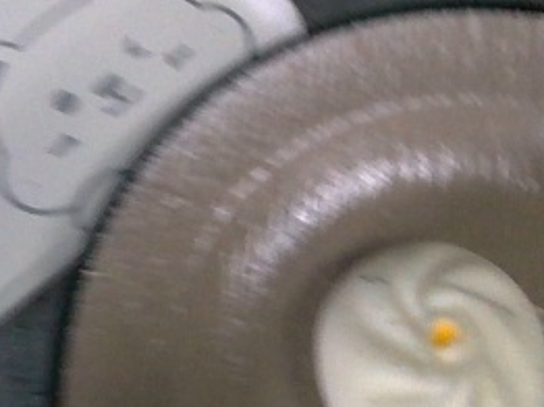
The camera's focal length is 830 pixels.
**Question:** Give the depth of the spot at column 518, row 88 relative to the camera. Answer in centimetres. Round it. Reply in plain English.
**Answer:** Seen from the camera, the spot at column 518, row 88 lies at a depth of 25 cm.

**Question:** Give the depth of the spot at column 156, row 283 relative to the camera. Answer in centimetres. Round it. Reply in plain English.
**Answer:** Seen from the camera, the spot at column 156, row 283 lies at a depth of 23 cm.

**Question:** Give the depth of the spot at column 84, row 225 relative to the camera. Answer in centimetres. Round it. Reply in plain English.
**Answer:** Seen from the camera, the spot at column 84, row 225 lies at a depth of 29 cm.

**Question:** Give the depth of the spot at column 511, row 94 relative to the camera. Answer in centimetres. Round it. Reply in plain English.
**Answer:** Seen from the camera, the spot at column 511, row 94 lies at a depth of 25 cm.

